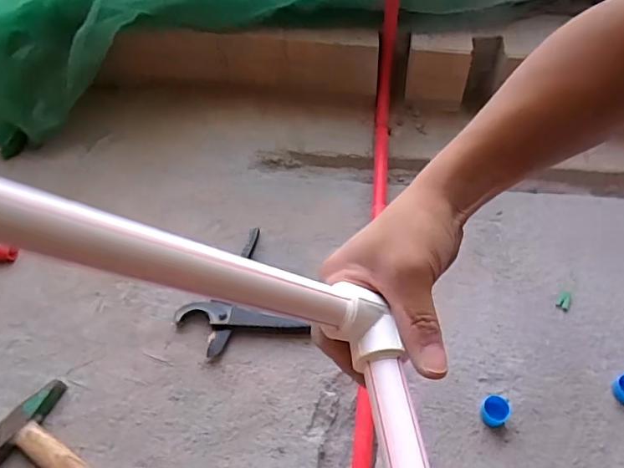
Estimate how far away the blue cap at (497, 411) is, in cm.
53.5
